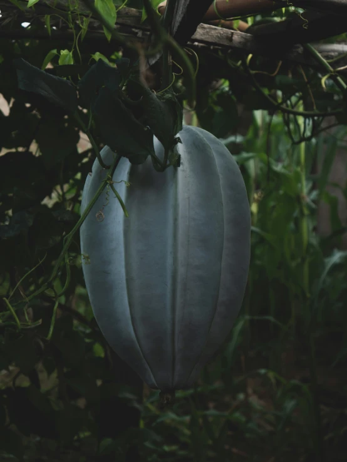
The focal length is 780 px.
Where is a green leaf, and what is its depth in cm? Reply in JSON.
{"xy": [122, 128], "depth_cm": 80.8}
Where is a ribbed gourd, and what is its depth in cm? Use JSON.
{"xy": [168, 257], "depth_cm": 82.1}
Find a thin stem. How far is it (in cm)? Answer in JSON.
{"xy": [74, 229], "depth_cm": 85.2}
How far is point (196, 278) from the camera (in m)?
0.83
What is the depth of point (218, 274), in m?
0.85
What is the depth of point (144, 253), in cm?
82.3
